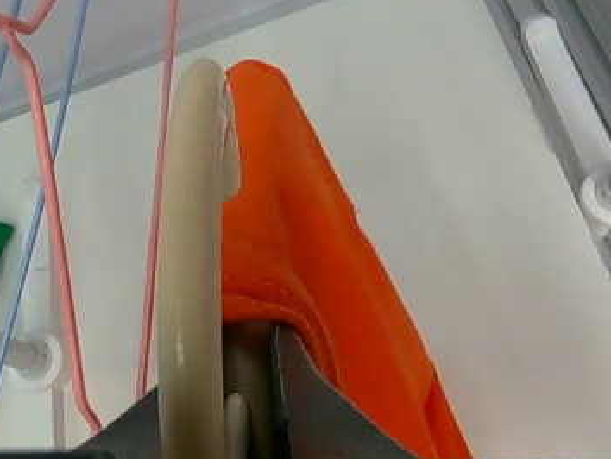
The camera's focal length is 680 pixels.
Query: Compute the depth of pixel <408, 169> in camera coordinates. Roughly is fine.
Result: It's roughly 63 cm from the lens.
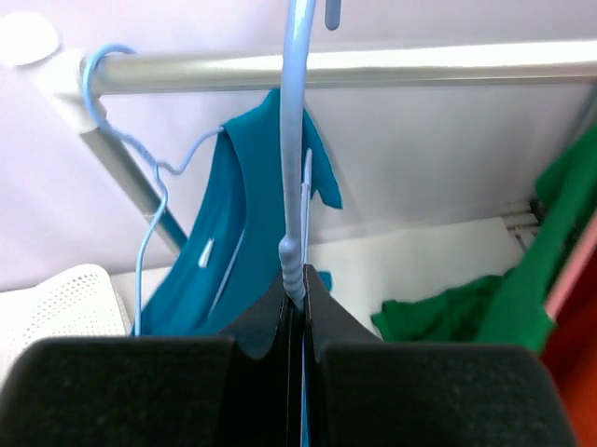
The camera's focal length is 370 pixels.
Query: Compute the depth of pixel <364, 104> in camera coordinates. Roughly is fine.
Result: It's roughly 48 cm from the lens.
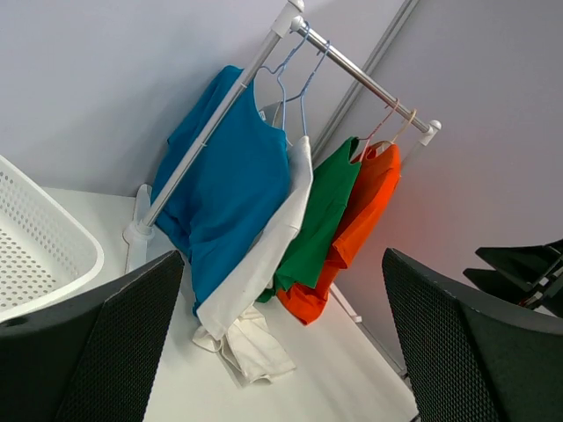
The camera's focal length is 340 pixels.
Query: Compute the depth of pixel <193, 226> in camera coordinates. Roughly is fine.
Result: It's roughly 74 cm from the lens.
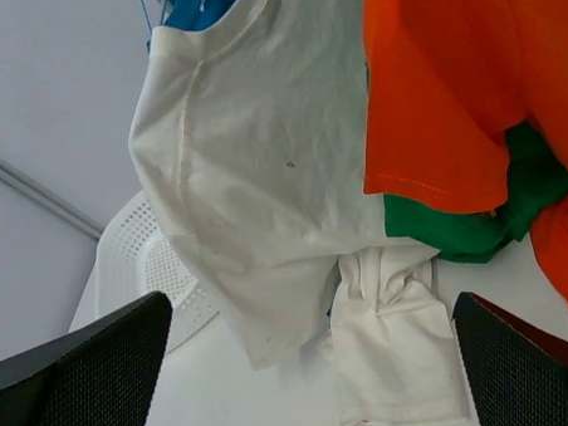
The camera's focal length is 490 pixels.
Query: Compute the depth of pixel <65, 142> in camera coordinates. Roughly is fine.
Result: It's roughly 97 cm from the lens.
